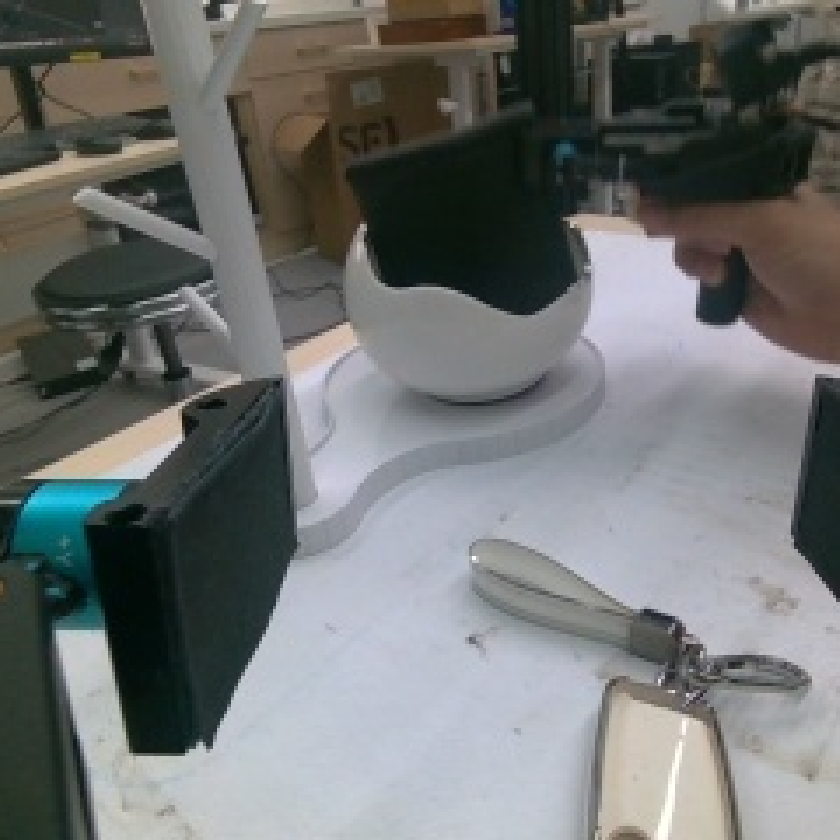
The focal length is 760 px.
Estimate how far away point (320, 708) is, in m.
0.26
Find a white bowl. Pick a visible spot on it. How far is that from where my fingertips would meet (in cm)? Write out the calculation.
Where the fingertips would meet: pixel (544, 470), depth ≈ 11.4 cm
White bowl: pixel (467, 351), depth ≈ 37.3 cm
Forward = object depth - fingertip depth = 37.3 - 11.4 = 25.9 cm
Right of the fingertips ≈ -1.6 cm
Down from the fingertips ≈ -4.1 cm
Distance = sqrt(forward^2 + right^2 + down^2) = sqrt(25.9^2 + (-1.6)^2 + (-4.1)^2) = 26.3 cm
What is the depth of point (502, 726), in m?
0.25
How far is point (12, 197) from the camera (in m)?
1.25
